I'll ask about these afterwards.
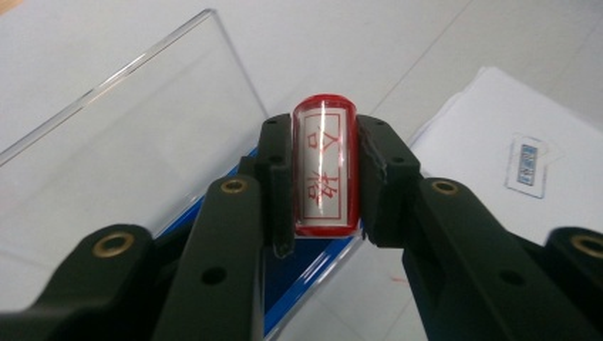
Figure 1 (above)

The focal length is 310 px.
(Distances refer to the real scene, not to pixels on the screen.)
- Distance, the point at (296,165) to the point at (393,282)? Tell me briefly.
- roughly 0.119 meters
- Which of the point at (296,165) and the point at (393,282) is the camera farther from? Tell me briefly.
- The point at (393,282), by depth.
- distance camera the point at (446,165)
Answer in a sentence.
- It's roughly 0.207 meters from the lens.
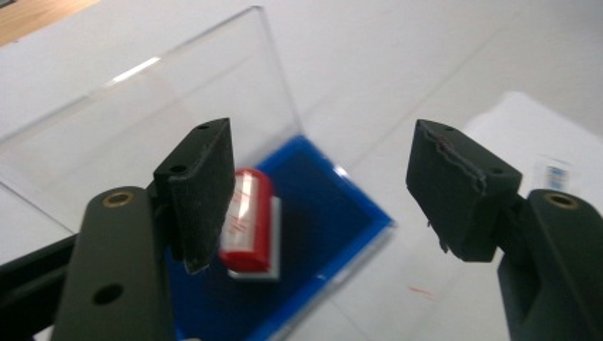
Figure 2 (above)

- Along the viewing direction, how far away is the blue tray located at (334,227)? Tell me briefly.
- 0.180 meters from the camera.
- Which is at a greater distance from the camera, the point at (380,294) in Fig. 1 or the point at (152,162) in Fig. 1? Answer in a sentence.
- I'd go with the point at (152,162) in Fig. 1.
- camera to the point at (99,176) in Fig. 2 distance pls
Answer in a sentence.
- It's roughly 0.212 meters from the lens.
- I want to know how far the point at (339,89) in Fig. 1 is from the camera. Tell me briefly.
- 0.232 meters, roughly.
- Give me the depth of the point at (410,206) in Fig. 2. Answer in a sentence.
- I'd say 0.200 meters.
